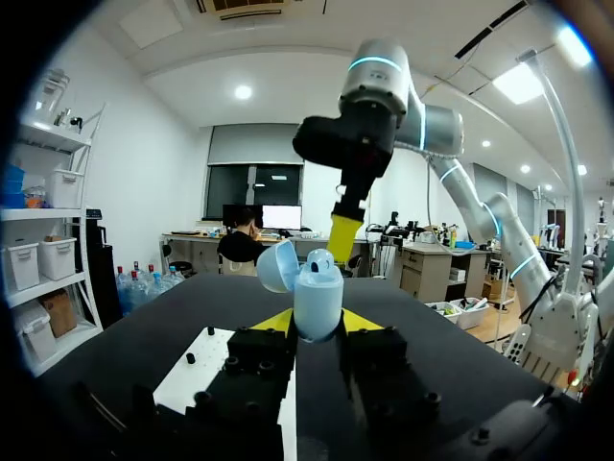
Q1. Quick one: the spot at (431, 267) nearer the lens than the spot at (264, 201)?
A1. yep

